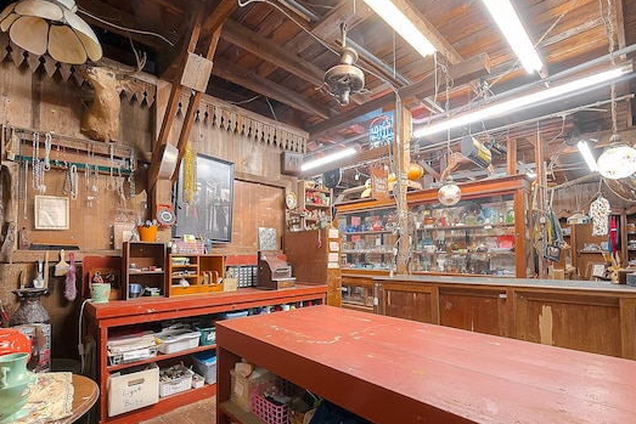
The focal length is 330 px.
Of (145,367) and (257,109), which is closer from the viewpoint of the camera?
(145,367)

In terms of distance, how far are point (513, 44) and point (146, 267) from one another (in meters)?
3.85

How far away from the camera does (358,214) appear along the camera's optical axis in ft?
23.7

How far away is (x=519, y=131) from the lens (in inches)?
221

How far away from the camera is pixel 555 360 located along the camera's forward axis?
3.81 ft

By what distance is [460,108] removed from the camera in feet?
14.3

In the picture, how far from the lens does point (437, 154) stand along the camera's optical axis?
23.2 feet

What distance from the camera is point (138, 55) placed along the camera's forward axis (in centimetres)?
344

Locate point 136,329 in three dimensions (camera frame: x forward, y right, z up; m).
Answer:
(2.98, -1.63, -1.07)

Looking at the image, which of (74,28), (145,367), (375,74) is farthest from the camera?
(375,74)

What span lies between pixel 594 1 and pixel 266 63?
3.15 m

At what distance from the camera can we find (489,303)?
3.01 metres

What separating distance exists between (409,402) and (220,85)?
4313mm

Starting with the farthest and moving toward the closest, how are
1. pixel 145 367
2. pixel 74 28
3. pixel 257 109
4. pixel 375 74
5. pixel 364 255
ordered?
pixel 364 255 → pixel 257 109 → pixel 375 74 → pixel 145 367 → pixel 74 28

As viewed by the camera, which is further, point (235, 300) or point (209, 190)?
point (209, 190)

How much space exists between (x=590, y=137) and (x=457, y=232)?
99.7 inches

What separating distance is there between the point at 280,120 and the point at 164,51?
178 cm

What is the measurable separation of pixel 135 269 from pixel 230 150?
181 cm

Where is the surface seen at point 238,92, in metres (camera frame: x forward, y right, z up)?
(4.47, -1.06, 1.60)

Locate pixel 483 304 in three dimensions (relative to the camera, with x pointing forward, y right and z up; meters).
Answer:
(3.04, 1.55, -0.87)

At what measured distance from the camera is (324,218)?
561 centimetres

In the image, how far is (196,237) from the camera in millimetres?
3726

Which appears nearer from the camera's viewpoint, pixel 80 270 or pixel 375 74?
pixel 80 270
